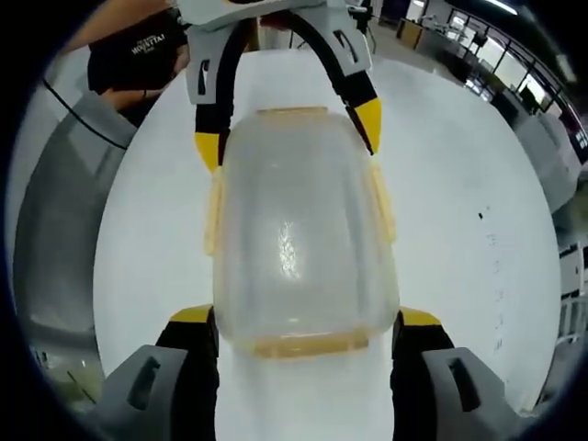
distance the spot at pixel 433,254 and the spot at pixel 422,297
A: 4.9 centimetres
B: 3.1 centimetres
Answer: A
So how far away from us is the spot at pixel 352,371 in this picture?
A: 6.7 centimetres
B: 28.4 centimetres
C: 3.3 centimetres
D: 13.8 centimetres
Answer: D
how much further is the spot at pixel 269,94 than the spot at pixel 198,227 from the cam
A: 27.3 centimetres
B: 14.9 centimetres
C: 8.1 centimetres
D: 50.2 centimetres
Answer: C
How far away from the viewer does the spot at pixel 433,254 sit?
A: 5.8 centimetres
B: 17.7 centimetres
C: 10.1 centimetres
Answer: B
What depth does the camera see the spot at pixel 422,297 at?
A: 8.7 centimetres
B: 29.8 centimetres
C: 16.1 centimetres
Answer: C
